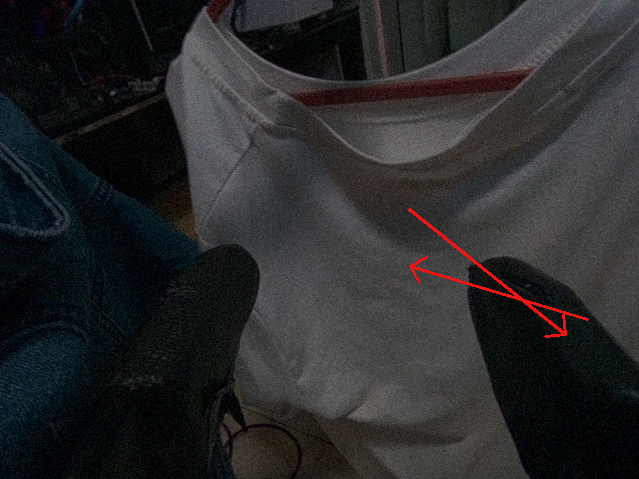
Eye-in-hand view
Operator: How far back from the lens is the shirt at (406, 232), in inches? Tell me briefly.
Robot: Roughly 10.0 inches from the viewpoint.
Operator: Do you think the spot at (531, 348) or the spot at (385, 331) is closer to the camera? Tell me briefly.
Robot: The spot at (531, 348), I think.
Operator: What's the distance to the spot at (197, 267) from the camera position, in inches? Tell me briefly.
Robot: About 3.4 inches from the camera.
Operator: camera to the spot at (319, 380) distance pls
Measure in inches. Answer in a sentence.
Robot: I'd estimate 14.1 inches.
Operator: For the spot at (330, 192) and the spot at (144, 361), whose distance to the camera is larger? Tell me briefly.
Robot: The spot at (330, 192), by depth.
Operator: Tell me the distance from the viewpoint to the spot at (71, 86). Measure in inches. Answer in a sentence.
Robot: I'd say 29.8 inches.
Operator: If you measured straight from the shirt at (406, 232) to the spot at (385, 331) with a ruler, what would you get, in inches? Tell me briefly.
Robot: ~3.8 inches
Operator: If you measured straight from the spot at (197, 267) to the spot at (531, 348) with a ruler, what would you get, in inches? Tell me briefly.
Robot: Estimated: 2.6 inches.
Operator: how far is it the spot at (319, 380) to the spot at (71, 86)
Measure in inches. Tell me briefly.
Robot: approx 28.2 inches
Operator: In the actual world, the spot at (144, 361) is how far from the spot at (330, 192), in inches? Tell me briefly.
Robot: About 8.2 inches apart.
